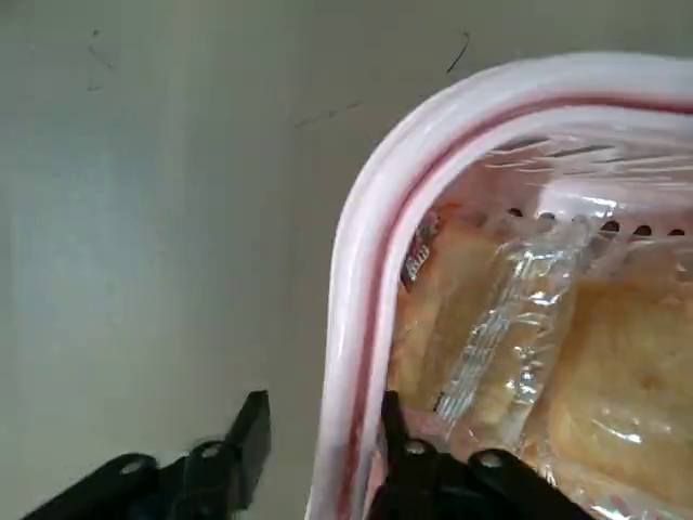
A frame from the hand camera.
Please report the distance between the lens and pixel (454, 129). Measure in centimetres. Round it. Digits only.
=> 9
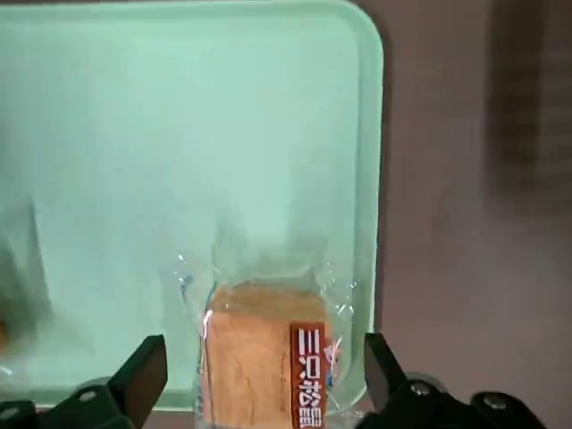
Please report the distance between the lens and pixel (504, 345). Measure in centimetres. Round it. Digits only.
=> 24
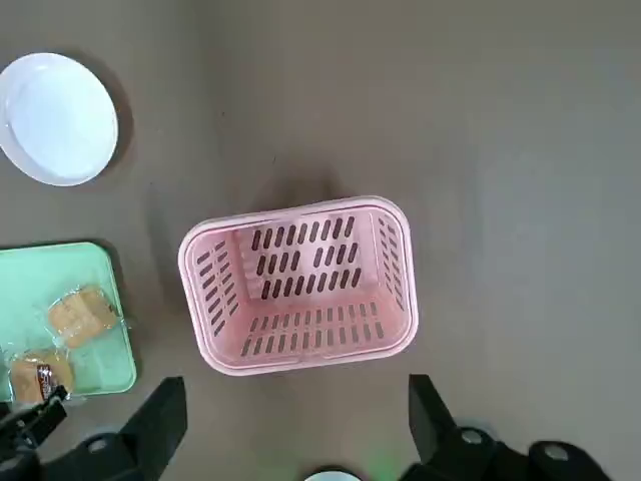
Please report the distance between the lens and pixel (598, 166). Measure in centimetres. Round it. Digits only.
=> 57
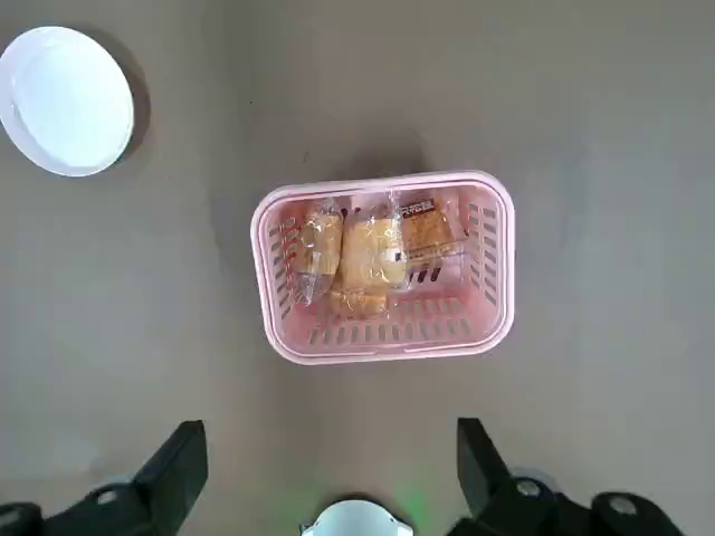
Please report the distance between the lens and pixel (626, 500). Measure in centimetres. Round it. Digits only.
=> 9
